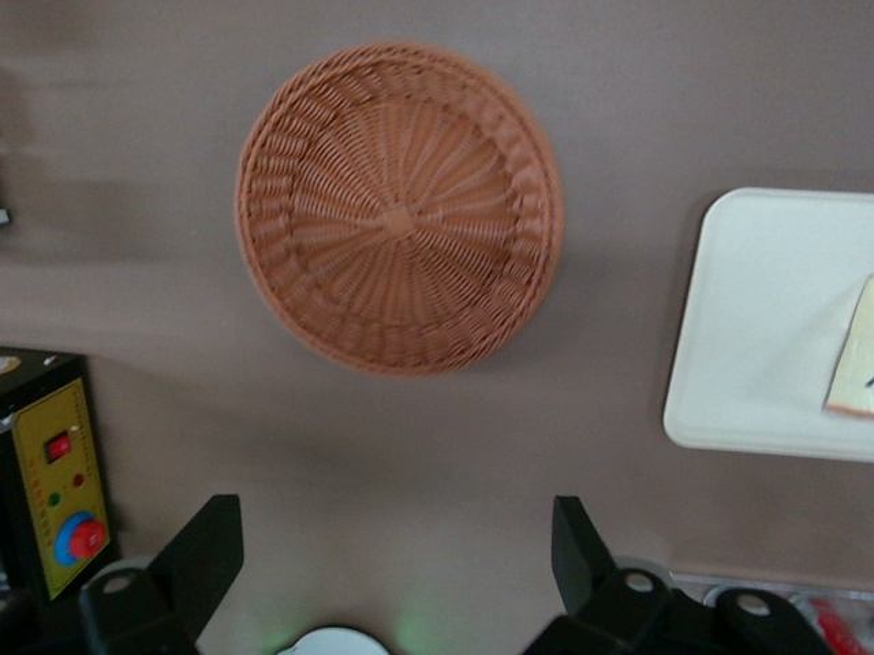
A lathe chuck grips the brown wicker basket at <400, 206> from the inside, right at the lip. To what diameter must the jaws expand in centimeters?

27.6 centimeters

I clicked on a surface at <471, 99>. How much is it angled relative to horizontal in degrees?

60°

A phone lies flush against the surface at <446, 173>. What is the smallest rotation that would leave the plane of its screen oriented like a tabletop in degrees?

1°

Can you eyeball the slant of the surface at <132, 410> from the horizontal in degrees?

0°

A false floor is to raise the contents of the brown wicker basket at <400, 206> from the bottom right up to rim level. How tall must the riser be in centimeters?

4.6 centimeters

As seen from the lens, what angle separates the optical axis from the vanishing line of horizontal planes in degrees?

71°

